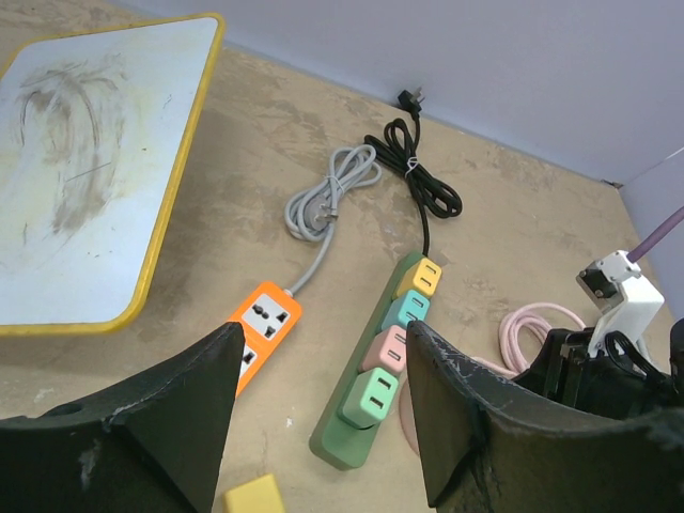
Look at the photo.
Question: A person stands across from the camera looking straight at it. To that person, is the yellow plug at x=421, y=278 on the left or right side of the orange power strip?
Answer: left

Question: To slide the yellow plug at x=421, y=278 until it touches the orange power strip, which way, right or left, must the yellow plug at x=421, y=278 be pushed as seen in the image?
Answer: left

